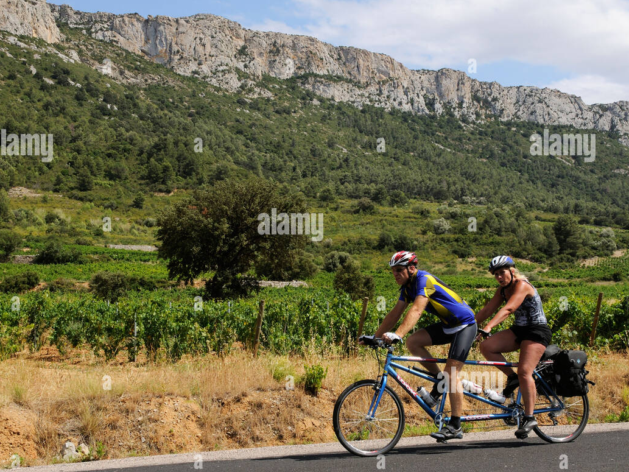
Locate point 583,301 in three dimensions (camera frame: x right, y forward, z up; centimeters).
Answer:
(858, 1796, -210)

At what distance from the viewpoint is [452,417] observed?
18.2ft

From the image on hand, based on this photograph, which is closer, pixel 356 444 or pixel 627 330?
pixel 356 444

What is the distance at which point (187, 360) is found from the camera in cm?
1395

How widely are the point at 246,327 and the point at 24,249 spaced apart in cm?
5478

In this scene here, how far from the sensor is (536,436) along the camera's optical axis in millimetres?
6156

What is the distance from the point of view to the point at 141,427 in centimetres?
628

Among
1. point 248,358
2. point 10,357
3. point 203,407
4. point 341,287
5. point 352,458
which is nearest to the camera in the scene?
point 352,458

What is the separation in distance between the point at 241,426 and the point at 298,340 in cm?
947

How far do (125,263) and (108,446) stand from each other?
55.5 metres

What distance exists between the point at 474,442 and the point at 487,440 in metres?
0.23

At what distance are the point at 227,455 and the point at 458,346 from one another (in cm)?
257

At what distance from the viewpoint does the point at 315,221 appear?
7455cm

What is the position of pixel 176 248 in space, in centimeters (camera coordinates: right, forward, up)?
(-900, 3541, -80)

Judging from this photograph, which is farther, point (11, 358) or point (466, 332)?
point (11, 358)

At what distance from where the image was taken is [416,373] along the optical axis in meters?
5.51

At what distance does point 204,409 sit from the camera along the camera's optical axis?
6.67m

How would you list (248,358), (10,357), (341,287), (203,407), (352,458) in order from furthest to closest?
(341,287)
(10,357)
(248,358)
(203,407)
(352,458)

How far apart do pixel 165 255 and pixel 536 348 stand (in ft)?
108

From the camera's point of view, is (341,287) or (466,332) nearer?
(466,332)

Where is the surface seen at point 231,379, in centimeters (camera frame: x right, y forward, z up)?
(-111, 726, -192)

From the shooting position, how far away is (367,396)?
535 centimetres

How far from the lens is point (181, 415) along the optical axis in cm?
652
